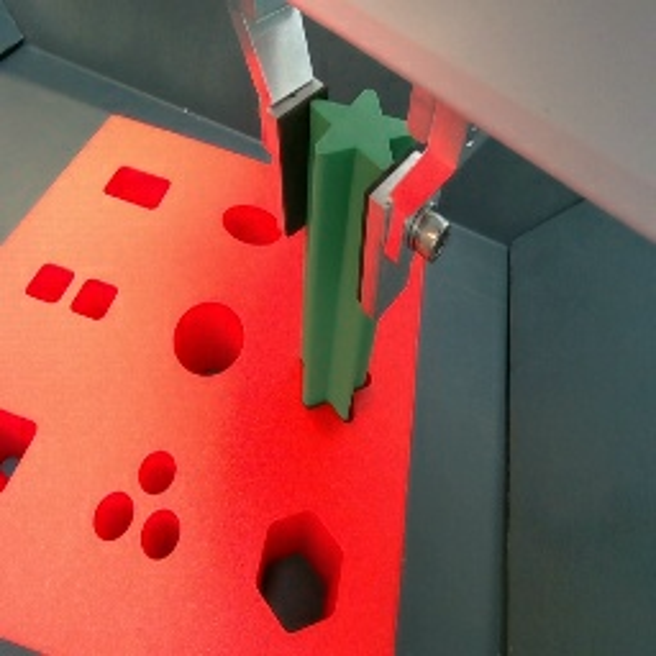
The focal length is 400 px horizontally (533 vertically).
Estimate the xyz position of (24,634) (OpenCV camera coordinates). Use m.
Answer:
(-0.103, 0.080, 0.138)

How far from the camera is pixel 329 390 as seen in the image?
0.626ft

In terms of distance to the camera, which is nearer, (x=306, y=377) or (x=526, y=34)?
(x=526, y=34)

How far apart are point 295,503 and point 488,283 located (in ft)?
0.74

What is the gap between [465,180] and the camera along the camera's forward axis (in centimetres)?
33.4

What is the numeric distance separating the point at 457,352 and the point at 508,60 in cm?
23.9

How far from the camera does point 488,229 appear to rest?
34.8 centimetres

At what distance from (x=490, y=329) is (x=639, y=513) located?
134 mm

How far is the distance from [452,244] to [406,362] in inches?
6.00

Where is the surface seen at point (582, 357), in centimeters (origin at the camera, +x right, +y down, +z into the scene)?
(16.4, 1.4, 24.7)

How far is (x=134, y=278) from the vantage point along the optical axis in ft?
0.71

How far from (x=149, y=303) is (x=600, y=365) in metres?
0.26

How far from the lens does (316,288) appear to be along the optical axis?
0.504 feet

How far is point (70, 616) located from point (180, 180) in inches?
7.37

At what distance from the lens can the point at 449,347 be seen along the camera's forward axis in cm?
28.9

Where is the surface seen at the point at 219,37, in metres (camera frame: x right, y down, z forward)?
(-0.084, -0.182, 0.330)

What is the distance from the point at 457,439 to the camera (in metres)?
0.26

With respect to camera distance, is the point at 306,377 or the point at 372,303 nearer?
the point at 372,303

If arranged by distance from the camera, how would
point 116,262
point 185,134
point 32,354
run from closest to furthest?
point 32,354 → point 116,262 → point 185,134

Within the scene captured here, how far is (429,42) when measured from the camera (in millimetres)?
70

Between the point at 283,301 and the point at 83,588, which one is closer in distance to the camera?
the point at 83,588

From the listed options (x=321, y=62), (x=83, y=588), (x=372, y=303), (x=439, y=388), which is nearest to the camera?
(x=372, y=303)

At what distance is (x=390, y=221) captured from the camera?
0.11 m
